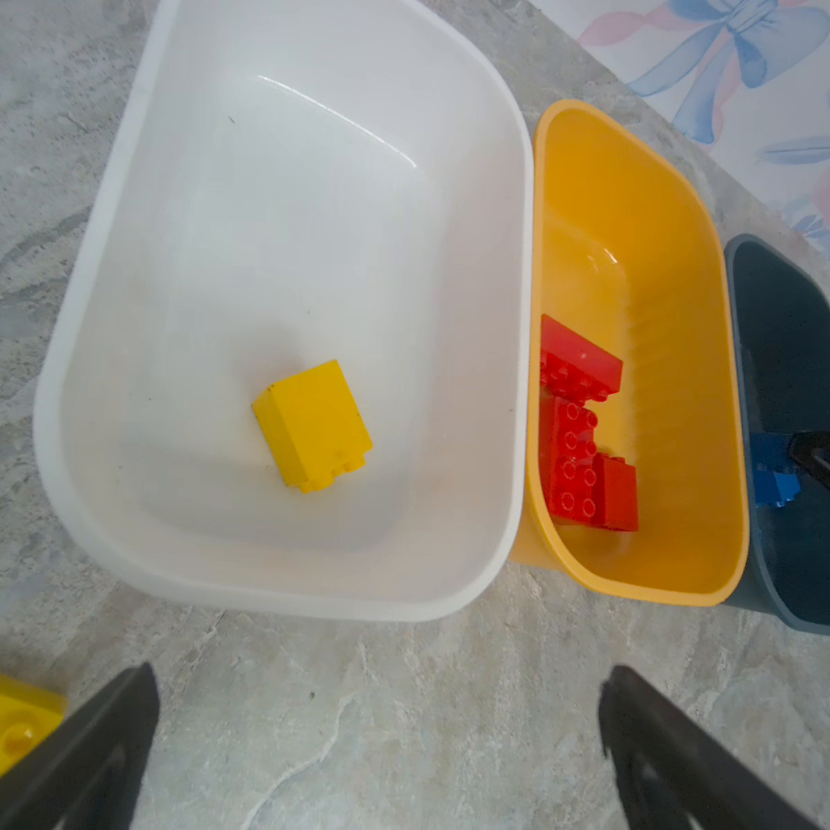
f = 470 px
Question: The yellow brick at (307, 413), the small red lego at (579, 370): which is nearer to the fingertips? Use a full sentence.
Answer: The fingertips lie closer to one of the yellow brick at (307, 413) and the small red lego at (579, 370): the yellow brick.

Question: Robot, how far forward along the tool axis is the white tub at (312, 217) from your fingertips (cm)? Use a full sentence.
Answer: Along the tool axis, the white tub sits beyond the tool tip by 19.4 cm.

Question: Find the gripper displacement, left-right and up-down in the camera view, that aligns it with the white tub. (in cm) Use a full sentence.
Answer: Getting the TCP in line with the white tub takes 3.0 cm left and 7.0 cm up.

